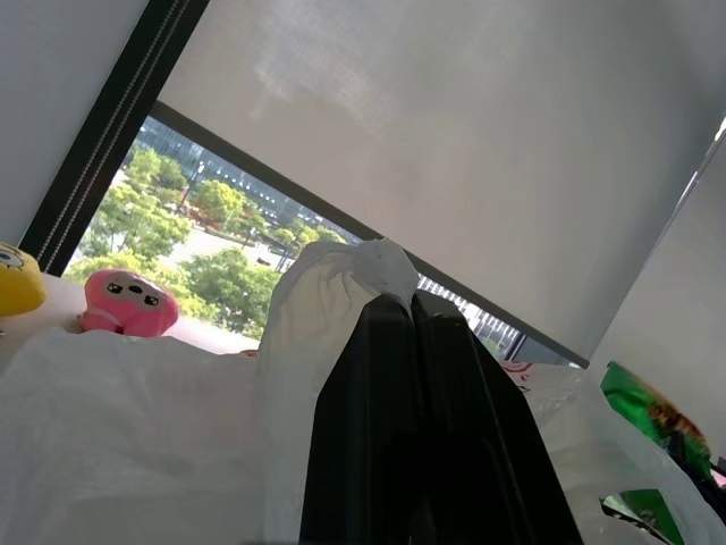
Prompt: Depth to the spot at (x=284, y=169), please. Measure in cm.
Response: 86.7 cm

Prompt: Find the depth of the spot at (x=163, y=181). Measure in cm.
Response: 81.5 cm

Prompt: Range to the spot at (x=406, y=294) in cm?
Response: 10.0 cm

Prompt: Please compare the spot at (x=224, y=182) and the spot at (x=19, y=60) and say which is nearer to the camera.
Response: the spot at (x=19, y=60)

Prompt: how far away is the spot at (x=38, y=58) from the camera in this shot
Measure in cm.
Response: 53.9 cm

